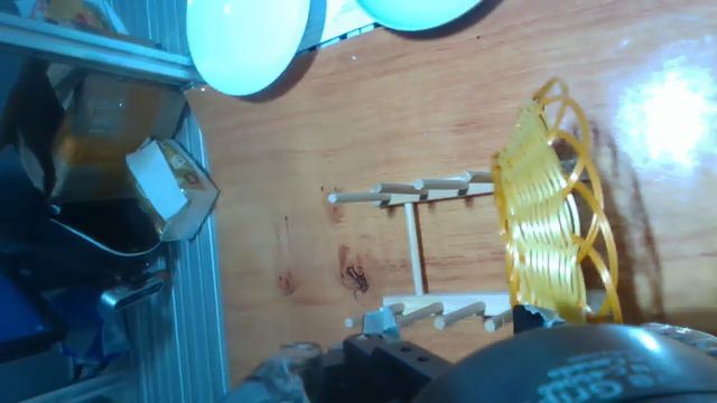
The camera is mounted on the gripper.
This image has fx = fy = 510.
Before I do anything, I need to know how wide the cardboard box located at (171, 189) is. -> ~8.6 centimetres
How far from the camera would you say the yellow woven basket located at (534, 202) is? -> ~26.8 centimetres
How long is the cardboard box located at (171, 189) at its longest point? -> ~13.1 centimetres
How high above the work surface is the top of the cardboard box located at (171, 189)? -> ~6.8 centimetres
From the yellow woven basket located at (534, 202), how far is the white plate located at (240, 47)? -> ~48.5 centimetres
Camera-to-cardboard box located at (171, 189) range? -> ~64.2 centimetres
